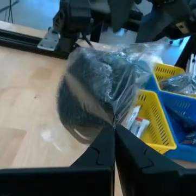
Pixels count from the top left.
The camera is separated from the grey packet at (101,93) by 11.8 cm.
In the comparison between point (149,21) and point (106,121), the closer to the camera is point (106,121).
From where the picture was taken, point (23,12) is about 309.1 cm away.
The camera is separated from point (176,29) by 26.1 cm.
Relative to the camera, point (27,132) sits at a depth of 31.6 cm.
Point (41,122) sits 33.8 cm from the camera.
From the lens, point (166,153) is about 31.9 cm away.
